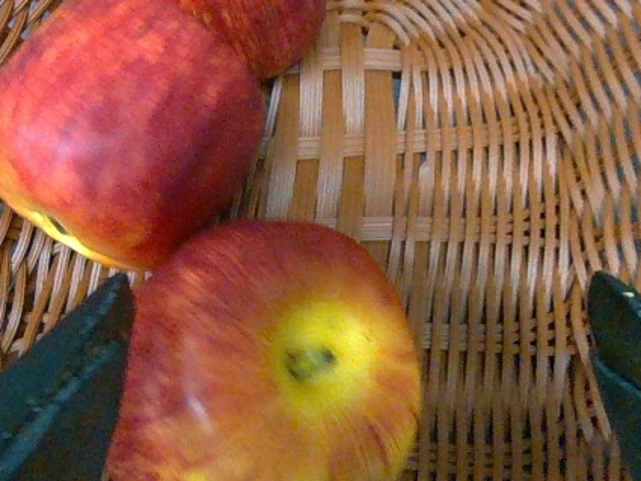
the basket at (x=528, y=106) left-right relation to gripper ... right
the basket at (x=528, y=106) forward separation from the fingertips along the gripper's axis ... 11.3cm
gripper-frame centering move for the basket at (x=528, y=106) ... right by 7.3cm / down by 2.0cm
